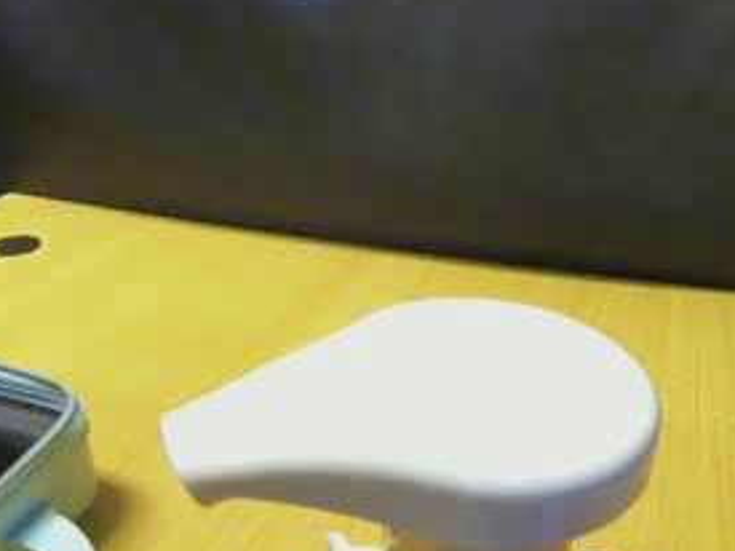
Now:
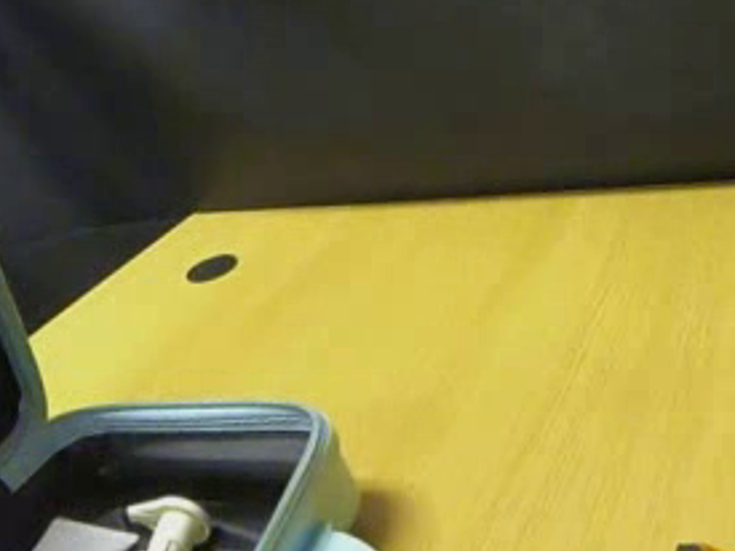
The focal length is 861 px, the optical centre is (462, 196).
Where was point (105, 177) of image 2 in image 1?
out of view
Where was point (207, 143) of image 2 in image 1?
[40, 124]
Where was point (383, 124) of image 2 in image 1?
[209, 143]
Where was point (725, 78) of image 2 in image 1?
[546, 162]
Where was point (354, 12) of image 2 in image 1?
[211, 28]
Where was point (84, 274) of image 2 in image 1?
out of view
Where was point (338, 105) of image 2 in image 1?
[171, 116]
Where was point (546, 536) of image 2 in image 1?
out of view
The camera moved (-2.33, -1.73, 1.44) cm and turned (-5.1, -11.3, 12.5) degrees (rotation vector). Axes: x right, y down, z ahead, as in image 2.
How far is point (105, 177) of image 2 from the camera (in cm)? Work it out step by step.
Match in image 1: out of view, so can't triangulate
Depth ≈ 102.7 cm
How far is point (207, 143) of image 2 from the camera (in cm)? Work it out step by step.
Match in image 1: (40, 124)
Lens distortion: too large to triangulate
Depth ≈ 94.9 cm
